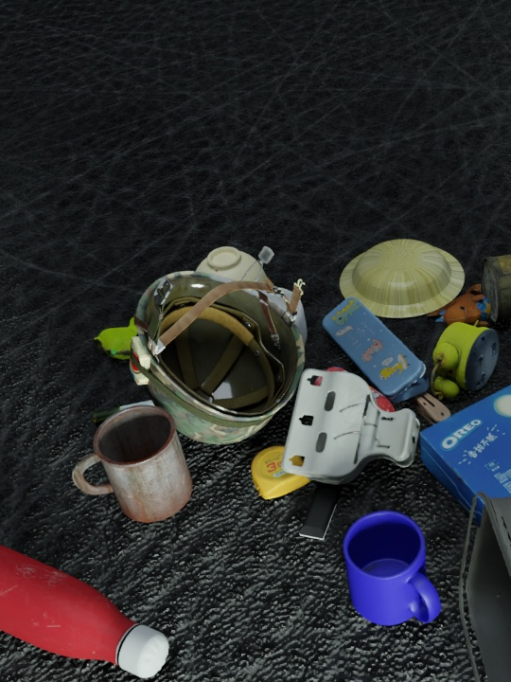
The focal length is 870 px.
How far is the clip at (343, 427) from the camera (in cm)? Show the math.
Endpoints: (288, 427), (419, 427)
Physical size ≈ 14.9 cm
Apparent size = 419 - 288 = 131 px
Distance = focal length · physical size / apparent size = 870 · 14.9 / 131 = 99.0 cm
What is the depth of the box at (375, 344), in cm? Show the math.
Endpoints: (333, 309), (419, 395)
Physical size ≈ 15.8 cm
Apparent size = √((419 - 333)² + (395 - 309)²) = 122 px
Distance = focal length · physical size / apparent size = 870 · 15.8 / 122 = 112.7 cm
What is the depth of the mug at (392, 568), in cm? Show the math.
Endpoints: (392, 511), (392, 626)
Physical size ≈ 11.5 cm
Apparent size = 626 - 511 = 115 px
Distance = focal length · physical size / apparent size = 870 · 11.5 / 115 = 87.0 cm
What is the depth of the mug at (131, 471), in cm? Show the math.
Endpoints: (71, 475), (190, 474)
Physical size ≈ 13.4 cm
Apparent size = √((190 - 71)² + (475 - 474)²) = 119 px
Distance = focal length · physical size / apparent size = 870 · 13.4 / 119 = 98.0 cm
